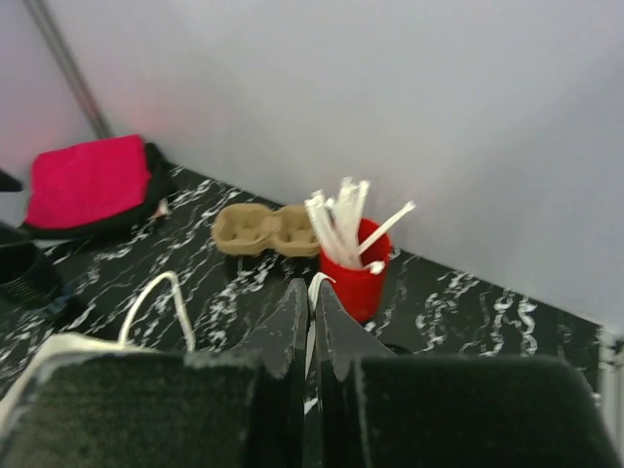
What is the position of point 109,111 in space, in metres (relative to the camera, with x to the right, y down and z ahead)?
(-0.496, -0.305, 0.911)

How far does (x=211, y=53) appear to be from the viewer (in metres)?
0.634

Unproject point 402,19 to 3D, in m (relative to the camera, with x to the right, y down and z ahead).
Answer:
(0.105, -0.266, 0.460)

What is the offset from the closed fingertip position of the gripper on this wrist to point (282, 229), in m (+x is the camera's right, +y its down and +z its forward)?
(-0.061, -0.035, 0.572)

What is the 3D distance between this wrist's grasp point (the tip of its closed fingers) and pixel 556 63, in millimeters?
433

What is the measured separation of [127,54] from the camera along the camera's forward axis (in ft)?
2.404

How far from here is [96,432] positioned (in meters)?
0.030

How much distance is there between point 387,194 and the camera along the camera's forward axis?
67.4cm

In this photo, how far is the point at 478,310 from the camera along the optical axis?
669 millimetres

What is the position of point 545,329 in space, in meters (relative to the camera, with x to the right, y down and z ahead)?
(0.391, 0.155, 0.644)

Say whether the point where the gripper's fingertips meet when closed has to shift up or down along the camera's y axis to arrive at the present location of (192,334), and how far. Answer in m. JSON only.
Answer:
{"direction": "down", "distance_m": 0.144}

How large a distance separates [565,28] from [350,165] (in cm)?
35.1

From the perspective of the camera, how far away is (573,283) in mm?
615

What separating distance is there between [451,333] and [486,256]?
149 millimetres

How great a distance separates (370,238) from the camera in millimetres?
597

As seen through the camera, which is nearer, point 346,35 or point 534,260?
point 346,35

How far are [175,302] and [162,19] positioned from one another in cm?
48.3

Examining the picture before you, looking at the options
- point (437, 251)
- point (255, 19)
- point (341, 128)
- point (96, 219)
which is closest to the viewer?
point (255, 19)

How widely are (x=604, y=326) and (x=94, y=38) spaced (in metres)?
1.084

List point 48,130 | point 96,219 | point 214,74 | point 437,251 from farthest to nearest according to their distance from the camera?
point 48,130
point 96,219
point 437,251
point 214,74

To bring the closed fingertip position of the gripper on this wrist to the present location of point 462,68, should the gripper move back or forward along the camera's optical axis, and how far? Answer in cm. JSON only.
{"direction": "forward", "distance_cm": 31.8}

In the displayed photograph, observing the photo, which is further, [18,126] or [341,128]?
[18,126]

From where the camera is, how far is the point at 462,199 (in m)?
0.603

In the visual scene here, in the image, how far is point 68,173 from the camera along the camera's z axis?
32.72 inches

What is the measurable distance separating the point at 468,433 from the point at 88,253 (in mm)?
870

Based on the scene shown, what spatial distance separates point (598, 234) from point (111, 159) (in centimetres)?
93.9

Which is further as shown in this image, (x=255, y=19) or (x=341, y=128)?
(x=341, y=128)
